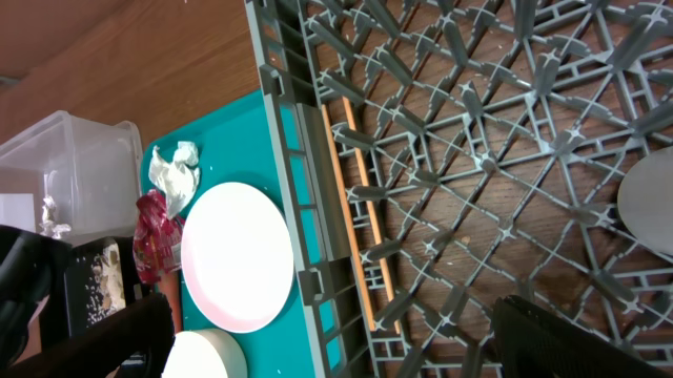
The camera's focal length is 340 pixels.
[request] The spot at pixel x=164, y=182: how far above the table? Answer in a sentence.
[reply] Relative to the table, the height of the spot at pixel x=164, y=182 is 0.03 meters.
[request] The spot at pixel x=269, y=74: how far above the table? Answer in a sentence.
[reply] Measured up from the table, the spot at pixel x=269, y=74 is at 0.09 meters.
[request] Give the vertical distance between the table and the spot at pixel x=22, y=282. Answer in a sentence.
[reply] Relative to the table, the height of the spot at pixel x=22, y=282 is 0.19 meters.
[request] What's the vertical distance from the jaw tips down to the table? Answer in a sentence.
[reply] The tool tip's height over the table is 0.25 meters.
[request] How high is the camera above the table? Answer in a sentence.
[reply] The lens's height over the table is 0.34 meters.
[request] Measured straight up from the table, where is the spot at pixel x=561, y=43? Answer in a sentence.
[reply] Measured up from the table, the spot at pixel x=561, y=43 is at 0.02 meters.
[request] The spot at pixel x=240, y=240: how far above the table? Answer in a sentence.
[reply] Relative to the table, the height of the spot at pixel x=240, y=240 is 0.00 meters.
